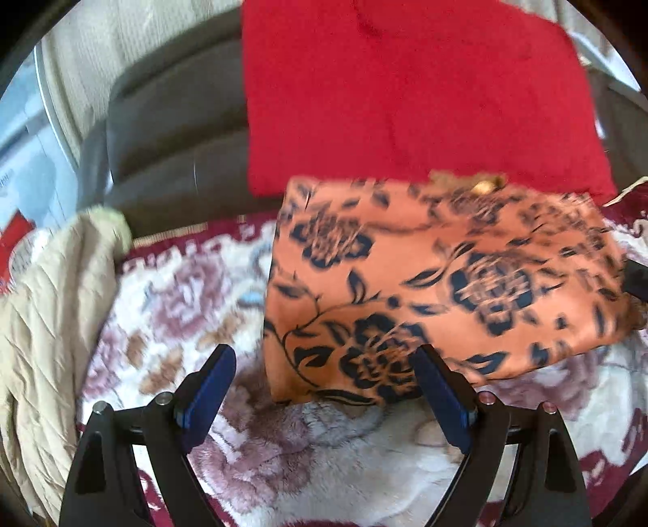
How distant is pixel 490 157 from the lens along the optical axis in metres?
0.313

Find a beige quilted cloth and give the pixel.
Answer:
[49,308]

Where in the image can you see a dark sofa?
(170, 138)

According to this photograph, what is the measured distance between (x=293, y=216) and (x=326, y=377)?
0.170 m

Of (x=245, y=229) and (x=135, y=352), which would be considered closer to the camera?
(x=135, y=352)

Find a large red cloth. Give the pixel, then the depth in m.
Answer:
[405,101], 0.316 m

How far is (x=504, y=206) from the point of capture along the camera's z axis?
21.8cm

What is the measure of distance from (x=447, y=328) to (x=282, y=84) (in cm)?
42.1

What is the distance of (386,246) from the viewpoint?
21.0cm

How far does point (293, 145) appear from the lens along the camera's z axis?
0.344 m

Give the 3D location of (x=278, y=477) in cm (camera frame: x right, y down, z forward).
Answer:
(-3.1, 13.4, 12.7)

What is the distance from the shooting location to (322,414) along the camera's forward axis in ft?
0.522

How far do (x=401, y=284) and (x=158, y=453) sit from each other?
184 millimetres

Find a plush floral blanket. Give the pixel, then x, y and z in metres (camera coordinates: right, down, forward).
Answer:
[178, 300], at (-0.179, 0.026, 0.271)

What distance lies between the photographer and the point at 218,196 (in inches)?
15.09

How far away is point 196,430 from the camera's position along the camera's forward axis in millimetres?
64

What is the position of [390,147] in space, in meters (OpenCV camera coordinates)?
(0.105, -0.207, 0.342)

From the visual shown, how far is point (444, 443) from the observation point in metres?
0.130

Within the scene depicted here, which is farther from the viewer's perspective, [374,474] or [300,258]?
[300,258]

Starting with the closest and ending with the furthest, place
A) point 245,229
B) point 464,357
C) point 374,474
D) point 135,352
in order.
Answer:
point 374,474 → point 464,357 → point 135,352 → point 245,229

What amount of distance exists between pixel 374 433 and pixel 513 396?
11.4cm
